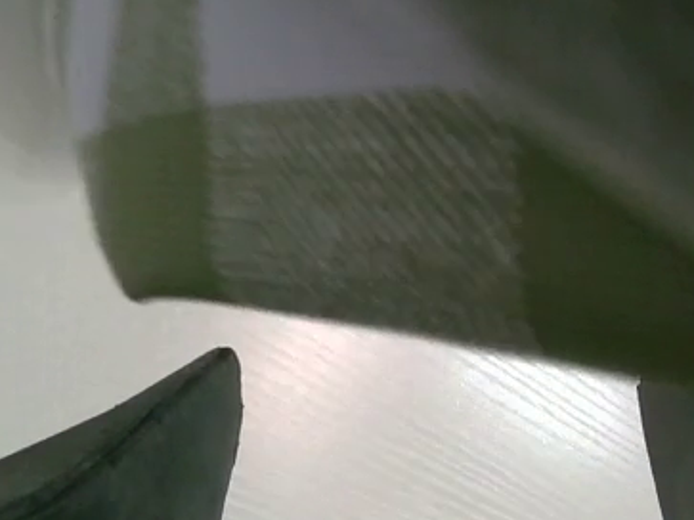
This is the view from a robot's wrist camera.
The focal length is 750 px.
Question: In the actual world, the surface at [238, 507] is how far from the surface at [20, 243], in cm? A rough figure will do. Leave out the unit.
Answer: 12

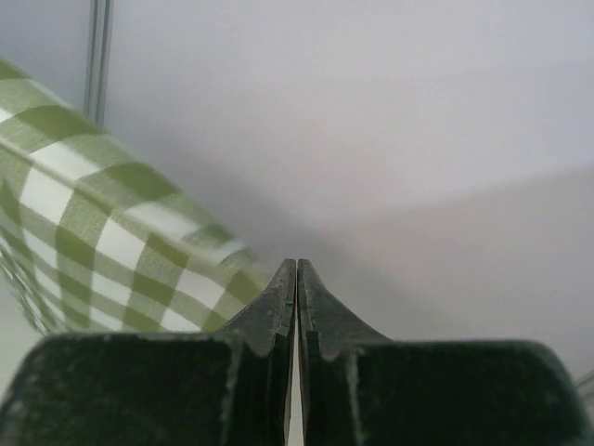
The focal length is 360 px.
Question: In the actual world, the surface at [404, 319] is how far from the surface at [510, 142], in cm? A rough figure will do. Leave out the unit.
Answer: 40

